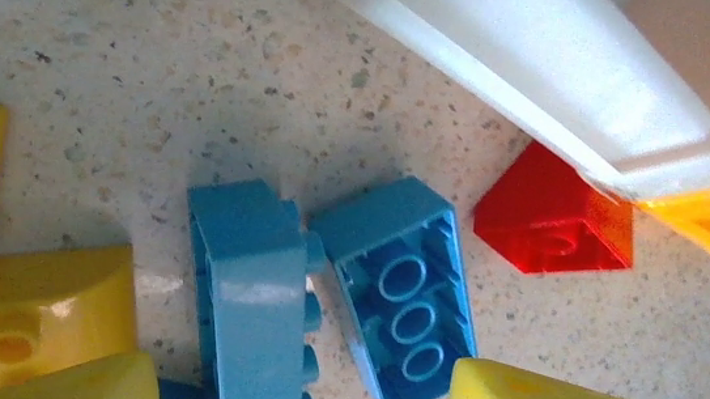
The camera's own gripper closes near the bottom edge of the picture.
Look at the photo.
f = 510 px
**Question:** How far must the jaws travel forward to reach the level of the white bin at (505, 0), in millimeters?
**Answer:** 19 millimeters

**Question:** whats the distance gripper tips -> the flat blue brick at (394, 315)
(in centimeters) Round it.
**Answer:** 4 centimeters

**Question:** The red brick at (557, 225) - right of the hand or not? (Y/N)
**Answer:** Y

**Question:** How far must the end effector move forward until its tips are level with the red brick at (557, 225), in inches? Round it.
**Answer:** 2 inches

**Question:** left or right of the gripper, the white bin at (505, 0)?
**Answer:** Right

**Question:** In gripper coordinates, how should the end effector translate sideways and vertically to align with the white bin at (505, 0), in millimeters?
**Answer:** Right by 32 millimeters, then up by 64 millimeters

